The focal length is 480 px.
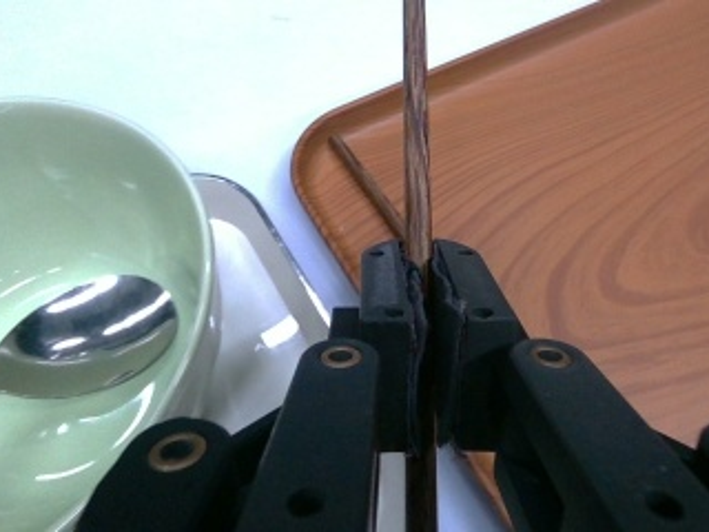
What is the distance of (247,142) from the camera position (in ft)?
0.696

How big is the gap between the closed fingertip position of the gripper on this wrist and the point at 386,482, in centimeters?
5.9

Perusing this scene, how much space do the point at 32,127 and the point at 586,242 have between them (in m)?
0.186

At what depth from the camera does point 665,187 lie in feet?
0.637

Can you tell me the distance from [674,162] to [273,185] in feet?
0.562

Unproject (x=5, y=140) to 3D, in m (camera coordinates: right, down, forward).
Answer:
(-0.097, -0.035, 0.136)

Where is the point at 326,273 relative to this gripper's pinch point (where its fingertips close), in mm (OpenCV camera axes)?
(-24, -5, 66)

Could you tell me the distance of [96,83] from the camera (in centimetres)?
23.1

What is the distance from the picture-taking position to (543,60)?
0.754 feet

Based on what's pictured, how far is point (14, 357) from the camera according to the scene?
0.135 metres

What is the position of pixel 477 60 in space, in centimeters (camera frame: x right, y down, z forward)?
(5.7, -9.5, 22.0)

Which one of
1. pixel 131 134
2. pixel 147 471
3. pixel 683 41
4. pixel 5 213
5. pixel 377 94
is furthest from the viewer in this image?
pixel 683 41

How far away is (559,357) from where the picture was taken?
2.82 inches

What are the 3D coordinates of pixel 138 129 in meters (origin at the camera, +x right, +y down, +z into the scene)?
(-0.055, -0.035, 0.125)

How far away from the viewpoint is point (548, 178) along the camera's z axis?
0.646ft

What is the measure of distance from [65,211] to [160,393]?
0.210 ft

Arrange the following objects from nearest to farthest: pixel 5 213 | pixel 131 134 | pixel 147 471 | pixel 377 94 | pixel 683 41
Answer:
pixel 147 471 → pixel 131 134 → pixel 5 213 → pixel 377 94 → pixel 683 41

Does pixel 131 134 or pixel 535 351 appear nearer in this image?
pixel 535 351

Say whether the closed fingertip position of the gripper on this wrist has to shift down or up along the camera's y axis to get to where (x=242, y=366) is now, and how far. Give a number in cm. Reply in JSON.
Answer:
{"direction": "down", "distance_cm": 2.6}

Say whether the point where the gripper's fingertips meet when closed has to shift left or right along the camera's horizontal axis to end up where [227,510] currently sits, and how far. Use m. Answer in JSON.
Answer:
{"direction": "left", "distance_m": 0.029}

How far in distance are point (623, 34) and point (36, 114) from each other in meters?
0.260

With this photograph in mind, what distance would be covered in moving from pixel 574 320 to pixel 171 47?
225mm

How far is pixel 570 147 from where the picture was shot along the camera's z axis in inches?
8.06

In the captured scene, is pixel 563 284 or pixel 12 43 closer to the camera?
pixel 563 284

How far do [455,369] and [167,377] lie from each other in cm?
10.5

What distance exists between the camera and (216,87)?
229 millimetres
